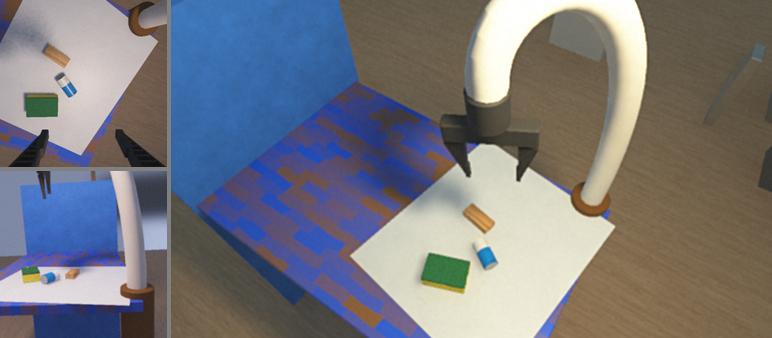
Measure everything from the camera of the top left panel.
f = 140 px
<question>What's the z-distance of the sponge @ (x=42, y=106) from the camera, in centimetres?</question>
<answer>38.4</answer>
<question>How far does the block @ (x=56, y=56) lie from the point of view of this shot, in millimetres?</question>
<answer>377</answer>
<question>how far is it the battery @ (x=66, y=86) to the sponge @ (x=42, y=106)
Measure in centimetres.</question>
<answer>8.9</answer>
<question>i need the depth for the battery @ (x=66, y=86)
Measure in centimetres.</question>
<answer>38.8</answer>
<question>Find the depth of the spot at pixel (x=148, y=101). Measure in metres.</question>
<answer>1.311</answer>
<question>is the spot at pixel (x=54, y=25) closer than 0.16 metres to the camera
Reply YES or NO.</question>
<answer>NO</answer>
